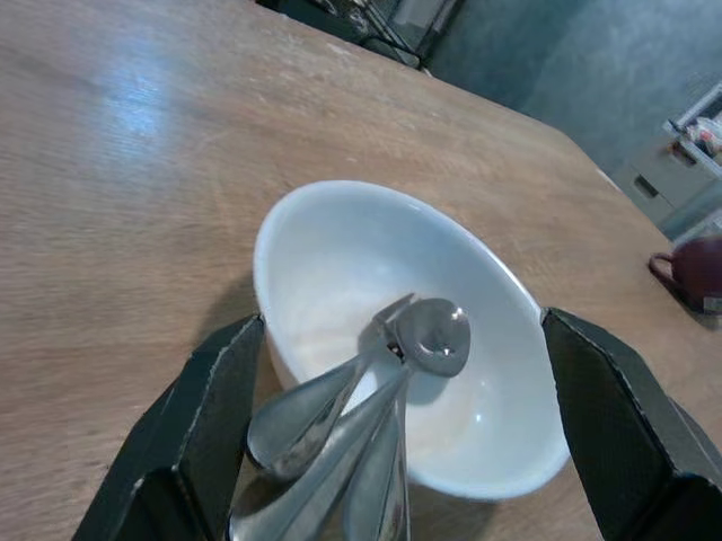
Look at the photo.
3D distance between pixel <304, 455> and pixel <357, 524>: 0.018 metres
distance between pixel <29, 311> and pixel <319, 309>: 0.109 metres
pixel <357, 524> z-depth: 0.090 metres
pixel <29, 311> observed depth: 0.154 metres
